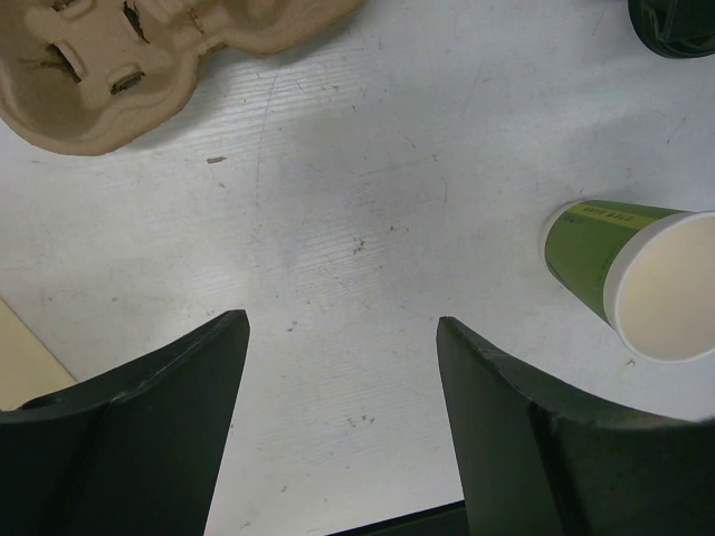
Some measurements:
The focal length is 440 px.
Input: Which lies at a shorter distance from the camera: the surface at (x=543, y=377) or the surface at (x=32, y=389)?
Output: surface at (x=543, y=377)
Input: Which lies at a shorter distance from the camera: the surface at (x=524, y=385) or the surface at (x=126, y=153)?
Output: surface at (x=524, y=385)
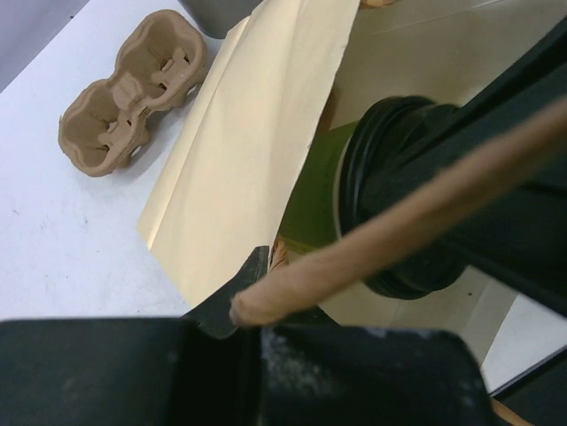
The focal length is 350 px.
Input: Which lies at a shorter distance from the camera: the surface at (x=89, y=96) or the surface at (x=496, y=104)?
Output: surface at (x=496, y=104)
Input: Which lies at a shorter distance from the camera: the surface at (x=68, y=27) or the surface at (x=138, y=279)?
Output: surface at (x=138, y=279)
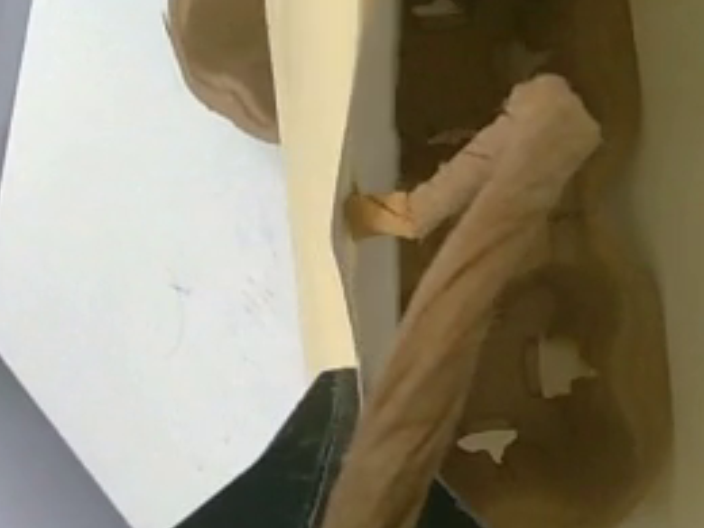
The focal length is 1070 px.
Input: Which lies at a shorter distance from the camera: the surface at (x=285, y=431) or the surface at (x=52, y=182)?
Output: surface at (x=285, y=431)
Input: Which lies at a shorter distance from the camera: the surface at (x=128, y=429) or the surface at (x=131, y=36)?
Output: surface at (x=131, y=36)
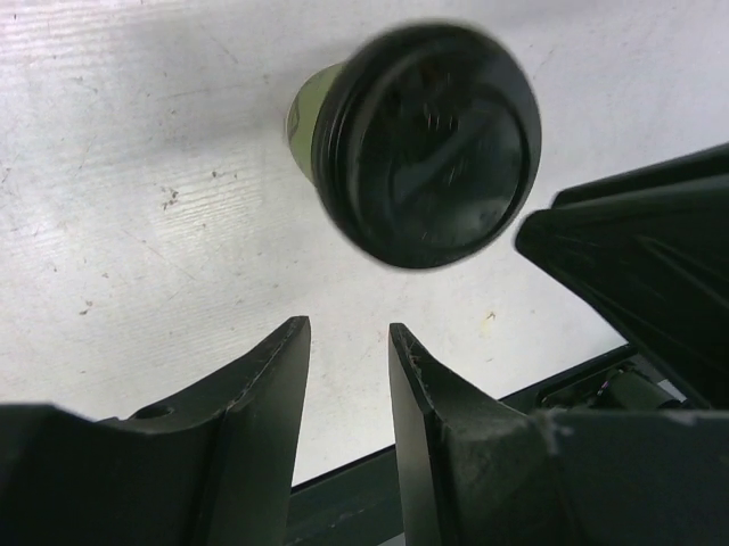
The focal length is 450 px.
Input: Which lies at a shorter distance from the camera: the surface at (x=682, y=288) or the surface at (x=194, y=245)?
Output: surface at (x=682, y=288)
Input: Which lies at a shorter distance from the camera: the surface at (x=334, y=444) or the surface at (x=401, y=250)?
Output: surface at (x=401, y=250)
